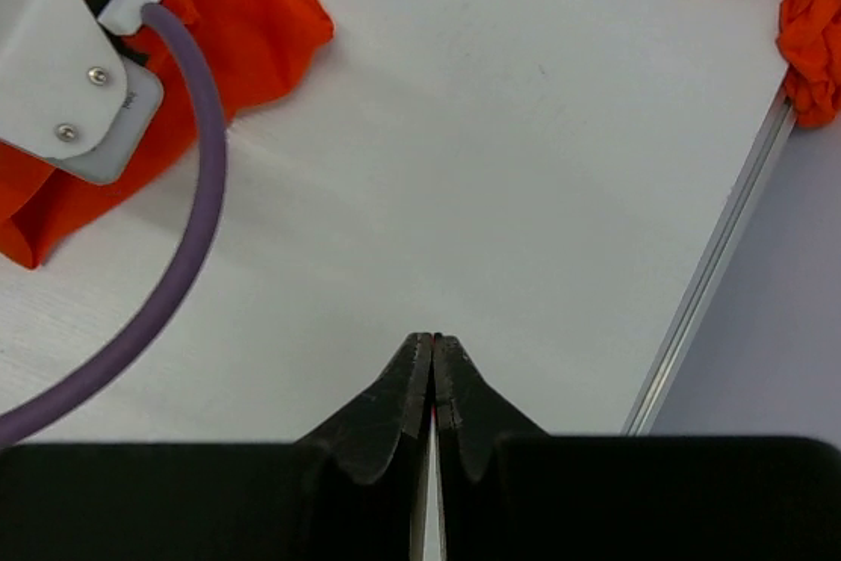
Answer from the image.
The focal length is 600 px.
The horizontal offset in the image from the tool tip to the orange cloth at column 245, row 2 is 106 millimeters left.
For the fingertips to be even with the orange cloth at column 245, row 2, the arm must advance 247 millimeters.
